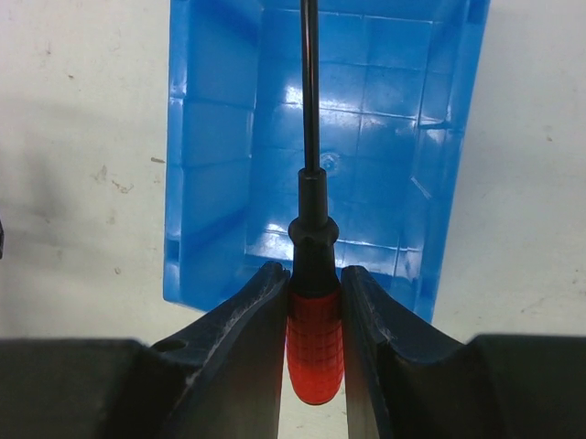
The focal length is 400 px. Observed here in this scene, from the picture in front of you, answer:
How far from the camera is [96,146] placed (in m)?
0.348

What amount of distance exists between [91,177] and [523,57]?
0.357 meters

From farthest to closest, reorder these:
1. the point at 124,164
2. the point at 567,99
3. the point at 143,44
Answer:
1. the point at 124,164
2. the point at 143,44
3. the point at 567,99

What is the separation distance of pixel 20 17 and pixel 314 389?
377mm

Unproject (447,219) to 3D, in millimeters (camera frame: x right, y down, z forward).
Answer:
(78, 0, 194)

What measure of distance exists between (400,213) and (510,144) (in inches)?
3.73

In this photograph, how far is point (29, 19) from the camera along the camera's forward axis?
335 mm

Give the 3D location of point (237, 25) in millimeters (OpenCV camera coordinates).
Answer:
(-35, -125, 256)

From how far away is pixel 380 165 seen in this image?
30.0 centimetres

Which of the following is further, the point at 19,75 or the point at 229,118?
the point at 19,75

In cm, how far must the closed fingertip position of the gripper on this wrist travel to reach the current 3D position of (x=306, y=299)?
3.0

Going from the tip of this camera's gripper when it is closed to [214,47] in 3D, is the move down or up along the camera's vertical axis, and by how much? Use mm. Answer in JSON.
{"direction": "up", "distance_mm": 117}

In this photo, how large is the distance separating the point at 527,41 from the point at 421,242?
17.5cm

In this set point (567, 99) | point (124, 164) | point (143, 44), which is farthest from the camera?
point (124, 164)

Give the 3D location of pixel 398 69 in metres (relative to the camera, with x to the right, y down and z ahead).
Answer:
(0.077, -0.109, 0.283)

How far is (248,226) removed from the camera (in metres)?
0.335

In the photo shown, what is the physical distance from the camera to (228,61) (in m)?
0.252

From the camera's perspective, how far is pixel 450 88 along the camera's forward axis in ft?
0.599

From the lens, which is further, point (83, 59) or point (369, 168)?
point (83, 59)

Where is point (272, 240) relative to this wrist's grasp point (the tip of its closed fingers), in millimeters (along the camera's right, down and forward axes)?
(-24, 0, 184)

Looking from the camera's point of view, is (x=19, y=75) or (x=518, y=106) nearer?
(x=518, y=106)

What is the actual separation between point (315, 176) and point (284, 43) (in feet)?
0.721

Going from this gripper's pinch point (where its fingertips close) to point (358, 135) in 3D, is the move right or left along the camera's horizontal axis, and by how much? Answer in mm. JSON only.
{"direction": "right", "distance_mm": 42}

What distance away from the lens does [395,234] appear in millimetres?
309

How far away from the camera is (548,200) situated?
28.3cm

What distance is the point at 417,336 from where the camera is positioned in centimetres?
7.1

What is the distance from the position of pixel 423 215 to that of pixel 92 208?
0.287 m
